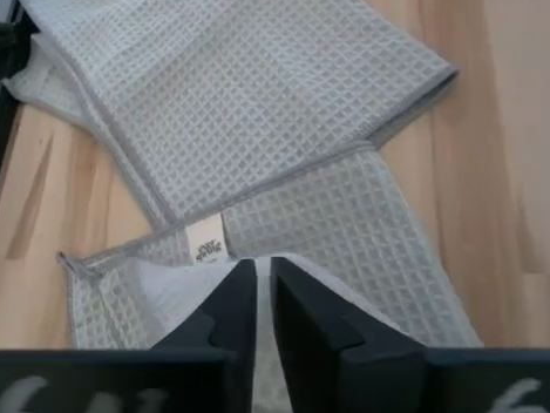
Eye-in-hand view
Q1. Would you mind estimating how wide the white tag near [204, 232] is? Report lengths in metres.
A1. About 0.022 metres.

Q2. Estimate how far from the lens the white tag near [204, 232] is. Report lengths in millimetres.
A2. Somewhere near 241 millimetres.

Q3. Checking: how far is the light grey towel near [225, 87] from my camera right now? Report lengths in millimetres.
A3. 265 millimetres, roughly.

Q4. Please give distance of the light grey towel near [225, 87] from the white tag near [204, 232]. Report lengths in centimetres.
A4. About 10.4 centimetres apart.

